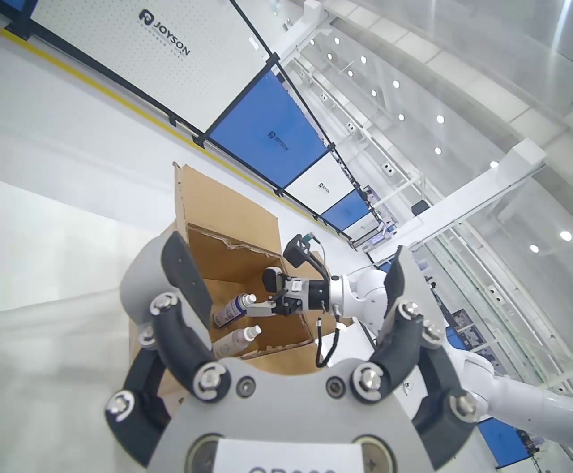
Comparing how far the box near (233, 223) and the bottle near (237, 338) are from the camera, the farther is the box.
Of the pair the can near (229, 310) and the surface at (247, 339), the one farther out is the can near (229, 310).
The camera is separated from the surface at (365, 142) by 242.2in.
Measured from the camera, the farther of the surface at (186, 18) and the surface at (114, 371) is the surface at (186, 18).
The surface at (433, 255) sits 244.9in from the camera.
